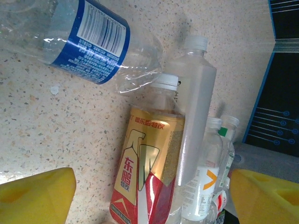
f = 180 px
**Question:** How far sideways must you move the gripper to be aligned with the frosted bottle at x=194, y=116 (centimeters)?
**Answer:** 5.4 cm to the right

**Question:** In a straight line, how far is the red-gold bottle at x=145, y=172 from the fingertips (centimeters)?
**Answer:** approx. 10.1 cm

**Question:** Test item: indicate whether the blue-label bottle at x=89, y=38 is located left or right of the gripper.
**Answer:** left

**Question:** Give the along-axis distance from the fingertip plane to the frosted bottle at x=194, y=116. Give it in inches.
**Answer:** approx. 5.5 in

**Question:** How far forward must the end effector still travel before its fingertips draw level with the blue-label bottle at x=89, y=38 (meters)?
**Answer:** approx. 0.055 m

